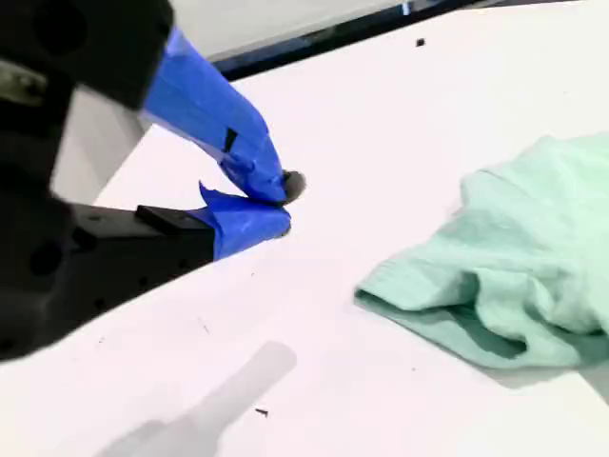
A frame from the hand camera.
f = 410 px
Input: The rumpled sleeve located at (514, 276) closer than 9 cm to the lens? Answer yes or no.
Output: no
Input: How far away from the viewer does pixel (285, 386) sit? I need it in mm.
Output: 126 mm
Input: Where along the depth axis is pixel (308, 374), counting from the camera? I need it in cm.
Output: 12.8 cm
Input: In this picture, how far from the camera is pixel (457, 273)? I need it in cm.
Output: 12.6 cm
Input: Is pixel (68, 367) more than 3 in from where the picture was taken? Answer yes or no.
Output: yes
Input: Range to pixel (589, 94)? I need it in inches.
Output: 11.9 in
